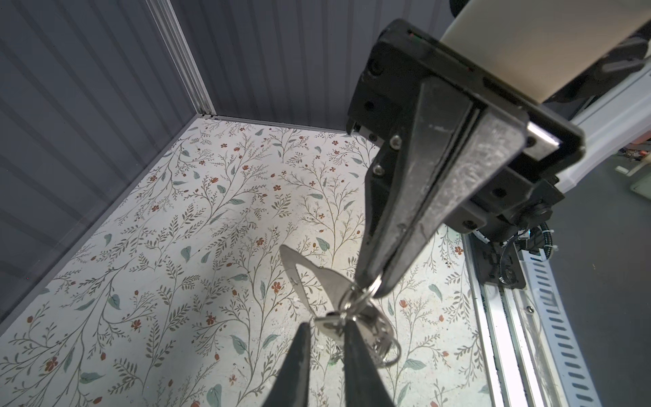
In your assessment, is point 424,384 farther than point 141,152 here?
No

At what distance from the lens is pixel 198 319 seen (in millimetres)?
353

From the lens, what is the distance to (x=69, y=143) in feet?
1.40

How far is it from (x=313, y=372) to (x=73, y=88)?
620 mm

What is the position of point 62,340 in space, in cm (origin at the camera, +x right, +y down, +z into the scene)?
(-39.1, 19.0, 33.9)

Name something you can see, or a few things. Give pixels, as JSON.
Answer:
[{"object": "small split ring", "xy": [367, 292]}]

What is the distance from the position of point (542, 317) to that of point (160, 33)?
0.95 m

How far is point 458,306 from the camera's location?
358mm

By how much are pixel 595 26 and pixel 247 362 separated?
0.41 meters

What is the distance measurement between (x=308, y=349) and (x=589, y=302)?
20.15 inches

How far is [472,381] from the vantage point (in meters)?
0.30

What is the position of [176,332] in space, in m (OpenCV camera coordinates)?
(-0.225, 0.181, 0.343)

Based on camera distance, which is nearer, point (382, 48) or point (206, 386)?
point (382, 48)

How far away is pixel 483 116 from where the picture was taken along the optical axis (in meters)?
0.09

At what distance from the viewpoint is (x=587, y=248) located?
1.340 ft

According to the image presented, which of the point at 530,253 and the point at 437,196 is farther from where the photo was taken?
the point at 530,253

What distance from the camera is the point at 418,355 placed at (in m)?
0.32

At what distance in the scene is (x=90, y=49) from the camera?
1.431 ft
